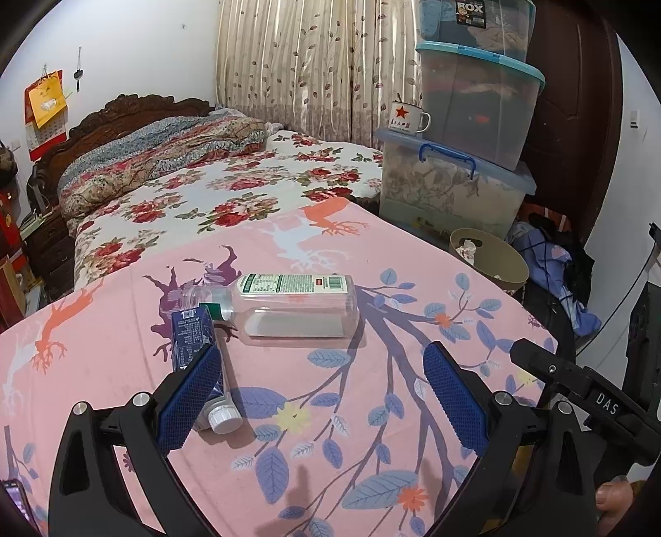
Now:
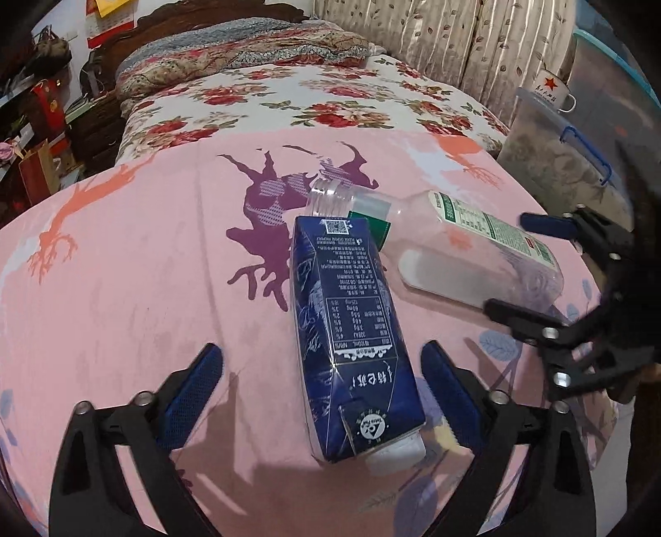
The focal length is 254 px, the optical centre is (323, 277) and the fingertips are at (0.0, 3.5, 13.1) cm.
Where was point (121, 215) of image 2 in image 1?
[90, 326]
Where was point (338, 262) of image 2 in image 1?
[186, 331]
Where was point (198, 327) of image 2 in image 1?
[141, 379]
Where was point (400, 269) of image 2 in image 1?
[245, 326]
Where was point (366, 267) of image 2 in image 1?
[198, 330]
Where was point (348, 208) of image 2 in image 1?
[200, 301]
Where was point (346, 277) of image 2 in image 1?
[188, 337]
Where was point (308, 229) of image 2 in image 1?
[175, 318]
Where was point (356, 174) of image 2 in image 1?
[228, 270]
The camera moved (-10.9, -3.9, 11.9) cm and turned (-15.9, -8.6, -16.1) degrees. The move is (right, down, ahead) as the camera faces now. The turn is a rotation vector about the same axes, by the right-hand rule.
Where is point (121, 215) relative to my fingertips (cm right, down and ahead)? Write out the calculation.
Same point in image 1: (90, 326)
Lens distortion: too large to triangulate
Estimated depth ~ 19.2 cm
Right of the camera ~ -20.7 cm
Down from the camera ~ -6.3 cm
From the fingertips = (right, down, depth) - fingertips = (-20.7, -6.3, 19.2) - (0.0, 3.5, 13.1) = (-20.7, -9.8, 6.1) cm
Is that point where the fingertips would close? no
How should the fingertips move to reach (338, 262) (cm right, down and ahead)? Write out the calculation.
Same point in image 1: (186, 331)
Lens distortion: too large to triangulate
Estimated depth ~ 12.0 cm
Right of the camera = (x - centre x) * depth / focal length = (338 - 323) * 12.0 / 254 = 0.7 cm
Down from the camera = (y - centre y) * depth / focal length = (262 - 277) * 12.0 / 254 = -0.7 cm
From the fingertips = (right, down, depth) - fingertips = (0.7, -0.7, 12.0) - (0.0, 3.5, 13.1) = (0.7, -4.2, -1.1) cm
Is that point where the fingertips would close? no
